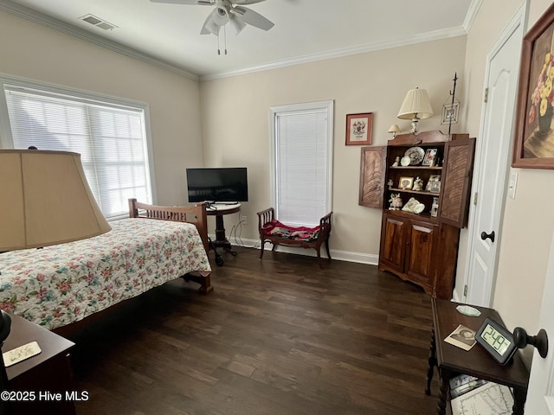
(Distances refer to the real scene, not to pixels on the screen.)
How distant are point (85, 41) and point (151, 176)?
5.36 feet

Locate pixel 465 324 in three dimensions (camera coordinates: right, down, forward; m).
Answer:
(0.91, 0.57, 1.26)

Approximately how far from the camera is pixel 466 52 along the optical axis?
2.77 meters

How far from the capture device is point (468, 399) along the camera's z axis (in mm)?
1158

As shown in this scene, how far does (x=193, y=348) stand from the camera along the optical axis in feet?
6.48

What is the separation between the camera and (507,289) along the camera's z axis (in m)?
1.34

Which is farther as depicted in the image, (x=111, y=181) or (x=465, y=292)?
(x=111, y=181)

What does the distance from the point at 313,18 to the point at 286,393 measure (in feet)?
10.5

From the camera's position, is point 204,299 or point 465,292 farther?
point 204,299

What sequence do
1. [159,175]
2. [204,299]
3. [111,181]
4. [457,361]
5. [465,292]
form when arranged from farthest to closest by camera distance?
1. [159,175]
2. [111,181]
3. [204,299]
4. [465,292]
5. [457,361]

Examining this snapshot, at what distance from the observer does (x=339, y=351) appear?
192 centimetres

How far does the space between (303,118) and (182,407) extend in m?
3.43

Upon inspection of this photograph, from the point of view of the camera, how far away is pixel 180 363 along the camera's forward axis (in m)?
1.83

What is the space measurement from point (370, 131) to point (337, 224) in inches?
51.5

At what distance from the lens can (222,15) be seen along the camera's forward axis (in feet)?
7.00

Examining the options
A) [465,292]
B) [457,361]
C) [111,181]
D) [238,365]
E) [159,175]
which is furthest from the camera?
[159,175]

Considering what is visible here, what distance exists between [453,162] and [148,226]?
9.82 ft

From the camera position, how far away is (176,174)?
13.3ft

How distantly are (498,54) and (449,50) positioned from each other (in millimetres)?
1366

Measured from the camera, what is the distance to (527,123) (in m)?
1.18

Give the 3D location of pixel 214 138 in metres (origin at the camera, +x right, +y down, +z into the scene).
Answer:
(-1.06, -1.16, 4.39)

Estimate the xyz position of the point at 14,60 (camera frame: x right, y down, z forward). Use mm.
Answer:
(-2359, -1317, 2330)

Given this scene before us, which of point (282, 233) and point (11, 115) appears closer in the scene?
point (11, 115)
